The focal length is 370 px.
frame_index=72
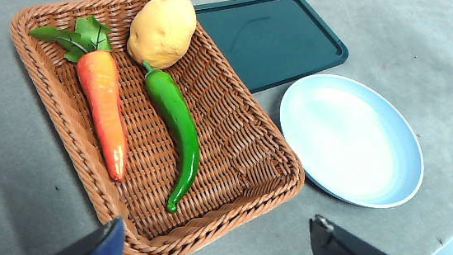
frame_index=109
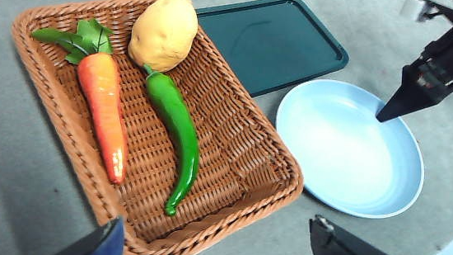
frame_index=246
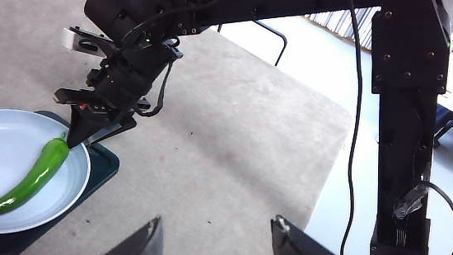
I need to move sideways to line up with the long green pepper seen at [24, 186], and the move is 24.6 cm left.
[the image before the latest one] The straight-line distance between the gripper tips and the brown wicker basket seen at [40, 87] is 27.6 cm.
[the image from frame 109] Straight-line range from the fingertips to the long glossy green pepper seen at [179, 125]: 27.2 cm.
